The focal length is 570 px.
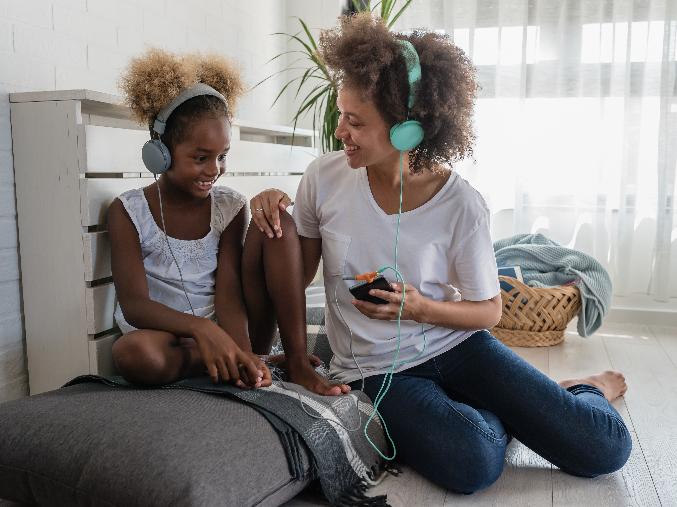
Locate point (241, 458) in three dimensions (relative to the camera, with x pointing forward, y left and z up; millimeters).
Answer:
(957, 163, -346)

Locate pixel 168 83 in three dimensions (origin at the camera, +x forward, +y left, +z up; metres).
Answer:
(1.29, 0.38, 0.39)

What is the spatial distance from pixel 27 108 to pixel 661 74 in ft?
8.23

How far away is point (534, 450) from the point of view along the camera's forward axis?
4.01 feet

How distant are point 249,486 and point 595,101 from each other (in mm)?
2411

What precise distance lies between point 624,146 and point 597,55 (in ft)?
1.44

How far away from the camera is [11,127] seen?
1385 millimetres

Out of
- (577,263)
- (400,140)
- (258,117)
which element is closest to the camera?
(400,140)

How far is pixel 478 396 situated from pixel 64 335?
99 cm

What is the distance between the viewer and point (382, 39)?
1187 mm

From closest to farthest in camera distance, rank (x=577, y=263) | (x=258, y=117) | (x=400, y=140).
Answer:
(x=400, y=140) → (x=577, y=263) → (x=258, y=117)

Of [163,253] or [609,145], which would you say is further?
[609,145]

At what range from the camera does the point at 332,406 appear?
1.16m

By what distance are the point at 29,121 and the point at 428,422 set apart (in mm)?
1144

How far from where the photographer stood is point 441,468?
1.13m

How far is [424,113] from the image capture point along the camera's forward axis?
117 centimetres

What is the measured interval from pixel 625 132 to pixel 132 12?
2124mm

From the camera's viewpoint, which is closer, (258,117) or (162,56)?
(162,56)

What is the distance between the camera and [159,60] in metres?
1.31

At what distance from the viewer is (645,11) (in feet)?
8.28

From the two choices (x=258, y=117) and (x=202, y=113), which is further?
(x=258, y=117)

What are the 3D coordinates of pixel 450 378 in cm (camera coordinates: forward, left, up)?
(128, -25, -28)

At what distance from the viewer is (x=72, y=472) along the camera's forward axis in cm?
94
